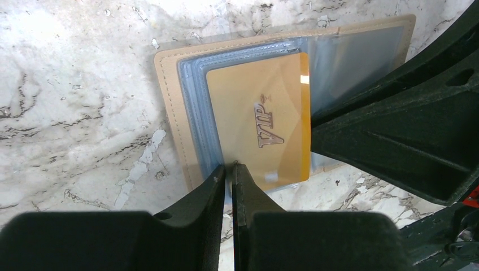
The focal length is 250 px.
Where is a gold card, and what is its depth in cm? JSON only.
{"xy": [258, 88], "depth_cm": 13.7}
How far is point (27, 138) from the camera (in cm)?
11.9
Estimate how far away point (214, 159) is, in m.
0.150
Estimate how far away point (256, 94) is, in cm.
13.8
